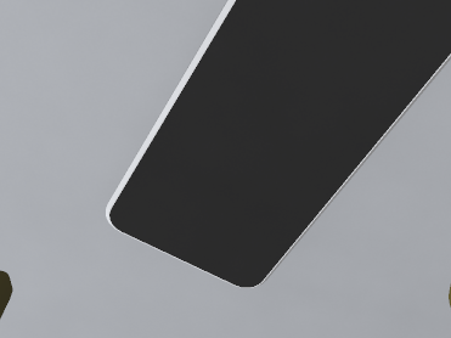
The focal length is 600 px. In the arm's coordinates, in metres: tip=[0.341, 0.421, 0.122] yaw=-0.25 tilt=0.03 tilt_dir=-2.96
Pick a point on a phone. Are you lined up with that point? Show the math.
Phone: at (291, 91)
Spot straight below the gripper: (257, 85)
Error right in the image: about 0.011 m
Error up in the image: about -0.002 m
Image right, in the arm's axes = (cos(yaw), sin(yaw)) = (cos(-0.25), sin(-0.25)) = (0.969, -0.247)
Image up, in the arm's axes = (-sin(yaw), cos(yaw)) = (0.247, 0.969)
Move = error right * image right + error up * image up = 0.011 * (0.969, -0.247) + (-0.002) * (0.247, 0.969) = (0.010, -0.005) m
New position = tip + move = (0.341, 0.421) + (0.010, -0.005) = (0.351, 0.416) m
Distance to move = sqrt(0.010^2 + (-0.005)^2) = 0.011 m
Lined up (within 0.02 m)? 0.011 < 0.02, so yes
